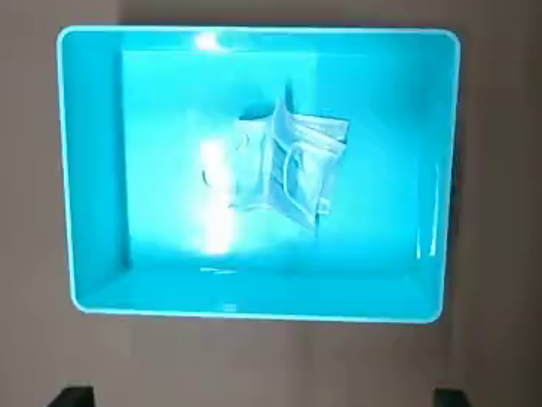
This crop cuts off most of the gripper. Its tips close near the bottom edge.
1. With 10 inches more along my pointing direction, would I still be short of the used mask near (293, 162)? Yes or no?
yes
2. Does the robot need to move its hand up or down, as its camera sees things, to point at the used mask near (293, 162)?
up
